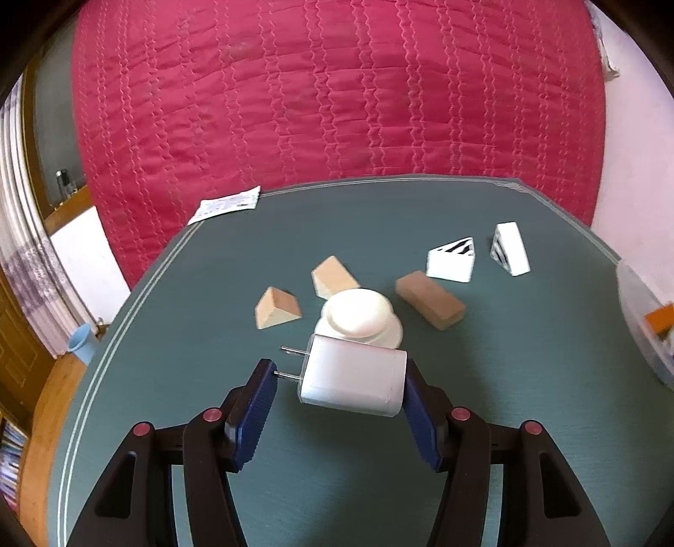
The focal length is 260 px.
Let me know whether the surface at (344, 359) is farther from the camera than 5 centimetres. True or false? true
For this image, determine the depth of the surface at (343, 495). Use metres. 0.114
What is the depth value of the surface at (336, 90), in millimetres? 428
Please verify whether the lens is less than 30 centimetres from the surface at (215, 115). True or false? false
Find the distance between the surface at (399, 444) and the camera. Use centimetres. 13.4
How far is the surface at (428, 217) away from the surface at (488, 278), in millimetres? 152
